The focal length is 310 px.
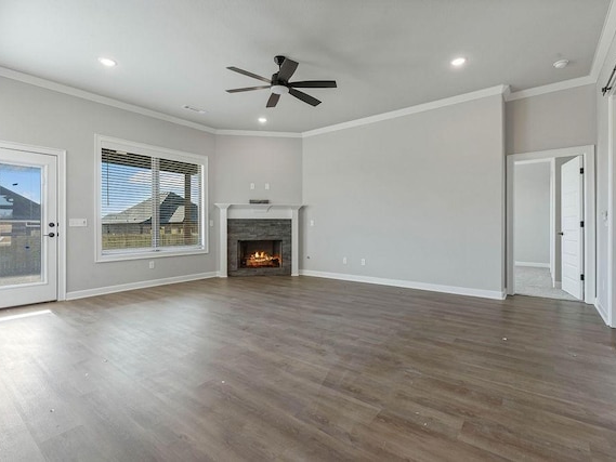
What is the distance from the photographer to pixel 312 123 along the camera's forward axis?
6187 millimetres

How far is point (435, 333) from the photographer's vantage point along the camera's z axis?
3.08 metres

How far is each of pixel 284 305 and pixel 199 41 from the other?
3.29m

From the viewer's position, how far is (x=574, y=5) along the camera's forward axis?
2.73m

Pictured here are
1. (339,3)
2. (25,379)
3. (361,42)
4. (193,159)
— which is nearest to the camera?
(25,379)

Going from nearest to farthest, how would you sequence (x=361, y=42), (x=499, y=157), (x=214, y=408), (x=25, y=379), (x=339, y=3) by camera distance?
(x=214, y=408) → (x=25, y=379) → (x=339, y=3) → (x=361, y=42) → (x=499, y=157)

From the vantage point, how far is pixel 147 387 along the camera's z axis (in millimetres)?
2122

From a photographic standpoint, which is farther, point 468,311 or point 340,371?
point 468,311

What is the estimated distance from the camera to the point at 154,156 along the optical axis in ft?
18.7

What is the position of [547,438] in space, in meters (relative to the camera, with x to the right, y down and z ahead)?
(1.22, 1.06, 1.54)

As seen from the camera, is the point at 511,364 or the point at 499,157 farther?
the point at 499,157

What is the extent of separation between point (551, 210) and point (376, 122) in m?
3.65

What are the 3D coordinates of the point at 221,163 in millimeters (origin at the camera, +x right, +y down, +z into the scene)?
(-1815, -1415, 6610)

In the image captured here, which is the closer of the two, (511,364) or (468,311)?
(511,364)

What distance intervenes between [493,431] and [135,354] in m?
2.66

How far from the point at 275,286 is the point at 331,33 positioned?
3.97 metres

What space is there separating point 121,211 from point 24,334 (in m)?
2.54

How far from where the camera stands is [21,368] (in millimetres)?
2458

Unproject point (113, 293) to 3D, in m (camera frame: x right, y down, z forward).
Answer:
(-3.10, 1.00, 5.05)

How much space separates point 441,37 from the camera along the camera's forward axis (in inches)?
127

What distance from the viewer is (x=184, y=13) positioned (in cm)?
295

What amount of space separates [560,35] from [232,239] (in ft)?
19.4

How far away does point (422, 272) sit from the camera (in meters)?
5.16
